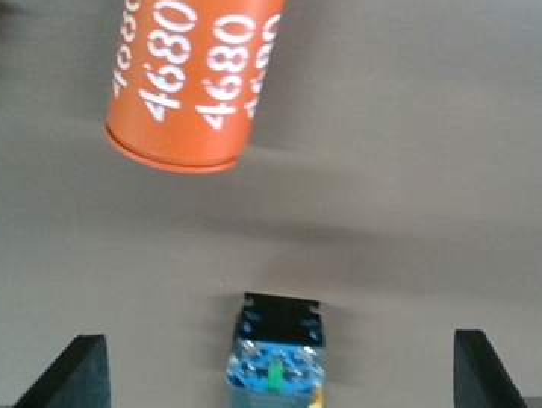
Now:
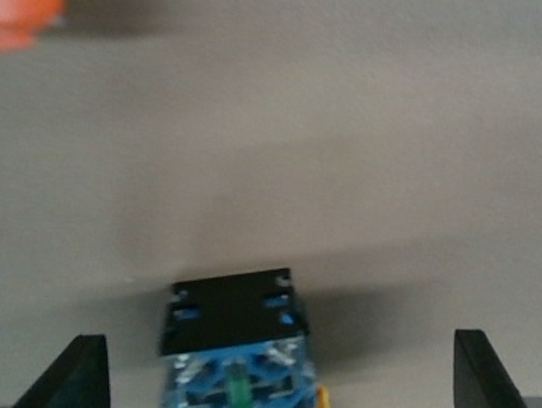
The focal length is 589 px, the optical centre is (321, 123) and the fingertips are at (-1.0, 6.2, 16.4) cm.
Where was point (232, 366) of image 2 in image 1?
[276, 355]
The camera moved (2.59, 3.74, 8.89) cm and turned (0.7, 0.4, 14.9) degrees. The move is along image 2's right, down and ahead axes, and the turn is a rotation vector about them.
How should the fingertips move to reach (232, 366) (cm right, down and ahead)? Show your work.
Same point in image 1: (276, 355)
Lens distortion: small
Corrected for the turn = (276, 355) rotated by (-0.7, -0.4, -14.9) degrees = (334, 368)
Shift in x = 334 − 232 = 102 px
Pixels from centre = 334 − 321 = 13 px
Depth = (focal length × move right − pixels from centre × move ahead) ÷ shift = (589 × 2.59 − 13 × 8.89) ÷ 102 = (1525.51 − 115.57) ÷ 102 = 1409.94 ÷ 102 = 13.8 cm
Right of the camera = (x − centre x) × depth ÷ focal length = (232 − 321) × 13.8 ÷ 589 = -2.1 cm
Down from the camera = (y − centre y) × depth ÷ focal length = (366 − 123) × 13.8 ÷ 589 = 5.7 cm
From the fingertips = (right, down, depth) − fingertips = (-2.1, 5.7, 13.8) − (-1.0, 6.2, 16.4) = (-1.1, -0.5, -2.6) cm
If I closed now, would that point be between the fingertips? maybe
